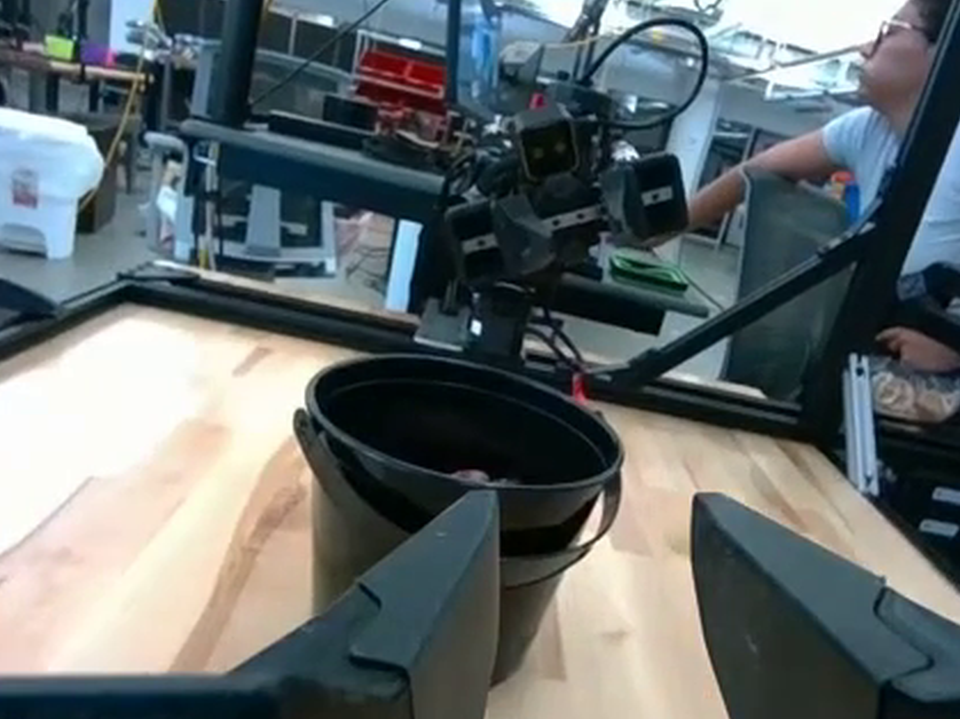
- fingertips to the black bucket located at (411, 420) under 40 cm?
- yep
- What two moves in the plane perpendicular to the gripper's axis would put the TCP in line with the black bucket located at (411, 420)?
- 7.6 cm to the left and 9.5 cm down
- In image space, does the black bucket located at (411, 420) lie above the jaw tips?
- yep
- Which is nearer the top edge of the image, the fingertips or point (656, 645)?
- the fingertips
